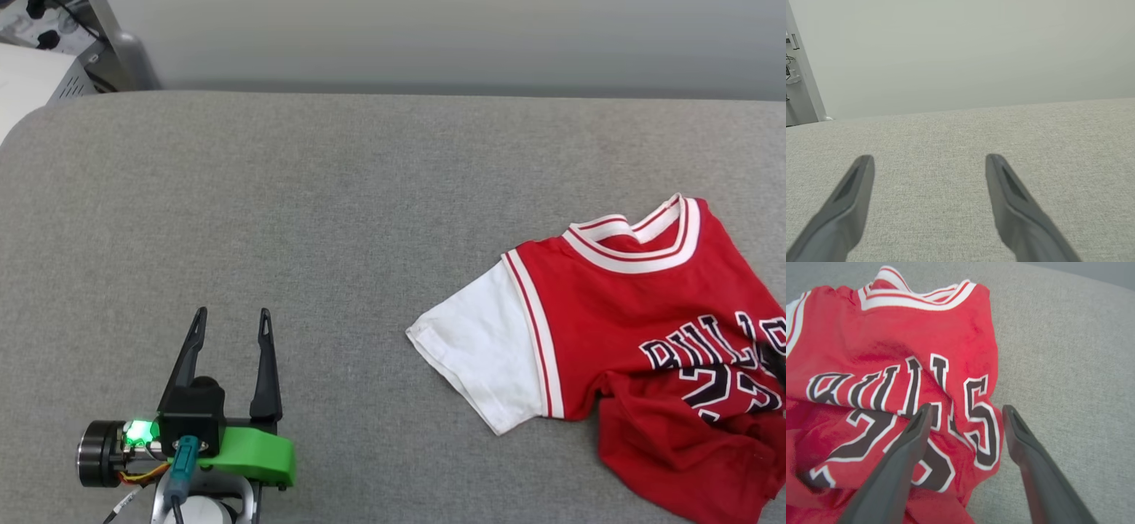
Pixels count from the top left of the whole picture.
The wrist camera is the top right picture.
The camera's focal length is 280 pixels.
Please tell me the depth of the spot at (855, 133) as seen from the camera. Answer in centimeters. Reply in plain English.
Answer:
The spot at (855, 133) appears at a camera distance of 39 centimeters.
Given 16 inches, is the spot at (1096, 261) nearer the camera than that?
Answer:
Yes
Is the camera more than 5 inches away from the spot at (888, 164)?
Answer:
Yes
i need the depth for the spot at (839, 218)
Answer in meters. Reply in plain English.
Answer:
The z-distance from the camera to the spot at (839, 218) is 0.07 meters.
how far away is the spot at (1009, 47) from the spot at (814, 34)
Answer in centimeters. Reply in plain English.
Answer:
The estimated distance from the spot at (1009, 47) to the spot at (814, 34) is 43 centimeters.
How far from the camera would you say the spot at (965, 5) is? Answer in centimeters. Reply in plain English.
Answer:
The estimated depth of the spot at (965, 5) from the camera is 58 centimeters.
